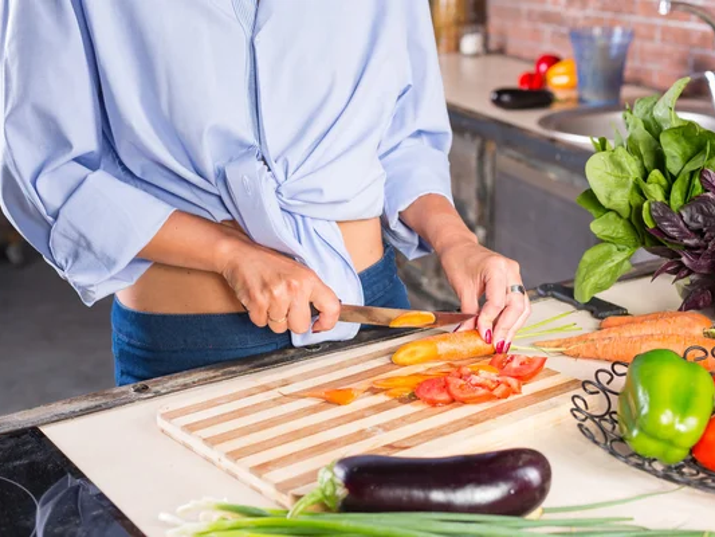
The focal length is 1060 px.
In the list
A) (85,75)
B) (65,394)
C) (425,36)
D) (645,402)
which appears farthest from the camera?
(65,394)

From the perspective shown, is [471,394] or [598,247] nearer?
[471,394]

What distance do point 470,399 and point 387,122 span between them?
51 cm

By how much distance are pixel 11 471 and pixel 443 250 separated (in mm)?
696

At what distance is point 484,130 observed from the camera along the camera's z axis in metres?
2.89

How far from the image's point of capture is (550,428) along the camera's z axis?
1.18 metres

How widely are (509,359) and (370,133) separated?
0.41m

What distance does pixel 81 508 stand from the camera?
40.1 inches

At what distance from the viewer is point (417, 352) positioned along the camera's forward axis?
1329mm

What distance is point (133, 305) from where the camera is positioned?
152 cm

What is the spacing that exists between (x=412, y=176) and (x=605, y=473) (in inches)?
26.7

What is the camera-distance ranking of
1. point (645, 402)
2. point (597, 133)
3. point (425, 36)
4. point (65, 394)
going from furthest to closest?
point (65, 394) > point (597, 133) > point (425, 36) > point (645, 402)

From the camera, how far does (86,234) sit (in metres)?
1.35

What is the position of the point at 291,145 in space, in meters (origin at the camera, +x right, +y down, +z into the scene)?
(-0.09, -0.17, 1.45)

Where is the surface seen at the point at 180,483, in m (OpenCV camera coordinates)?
(-0.18, 0.22, 1.07)

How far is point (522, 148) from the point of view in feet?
8.98

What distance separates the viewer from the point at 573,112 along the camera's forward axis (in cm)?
295

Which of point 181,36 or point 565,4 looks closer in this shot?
point 181,36

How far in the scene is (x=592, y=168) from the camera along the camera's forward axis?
57.9 inches

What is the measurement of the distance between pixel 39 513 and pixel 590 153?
5.69 ft

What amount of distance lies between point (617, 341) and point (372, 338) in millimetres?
322

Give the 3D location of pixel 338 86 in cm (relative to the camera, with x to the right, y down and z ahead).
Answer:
(-3, -25, 145)

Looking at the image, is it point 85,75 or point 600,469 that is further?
point 85,75
